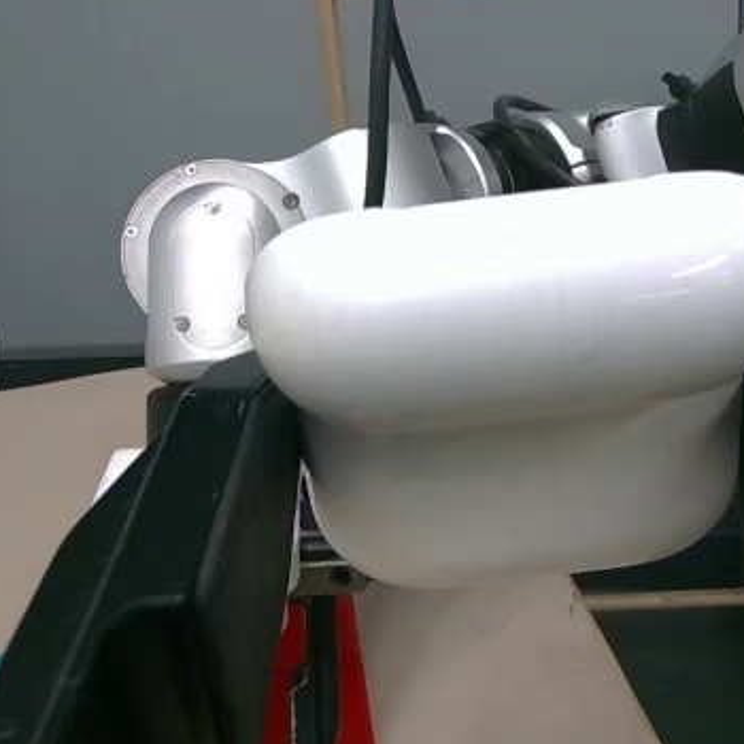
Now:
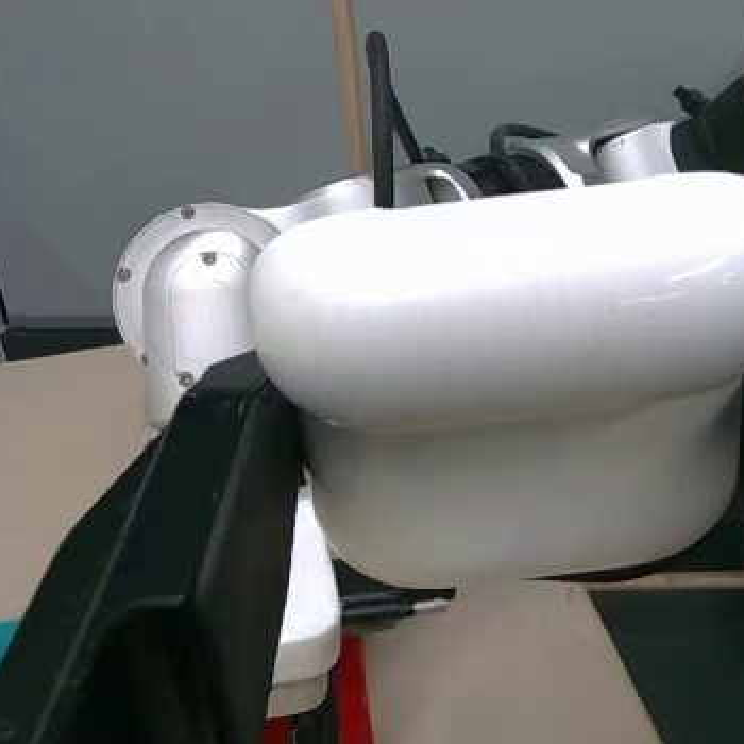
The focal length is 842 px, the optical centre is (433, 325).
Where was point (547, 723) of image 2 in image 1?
[552, 740]
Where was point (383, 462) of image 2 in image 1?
moved
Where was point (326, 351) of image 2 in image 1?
moved
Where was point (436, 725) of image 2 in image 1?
out of view
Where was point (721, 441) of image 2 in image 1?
on the gripper
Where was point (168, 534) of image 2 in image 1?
on the gripper
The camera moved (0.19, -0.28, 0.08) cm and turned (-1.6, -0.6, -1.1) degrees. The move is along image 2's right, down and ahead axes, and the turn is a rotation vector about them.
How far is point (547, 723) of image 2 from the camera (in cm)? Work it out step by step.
Match in image 1: (552, 740)
Lens distortion: small
Corrected for the turn = (552, 740) rotated by (1.6, 0.6, 1.1) degrees = (552, 714)
Parallax in y = 714 − 723 = -9 px, too small to triangulate
Estimated depth ≈ 28.3 cm
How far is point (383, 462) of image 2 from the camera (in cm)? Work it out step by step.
Match in image 1: it moved, so can't triangulate
Estimated depth ≈ 8.9 cm
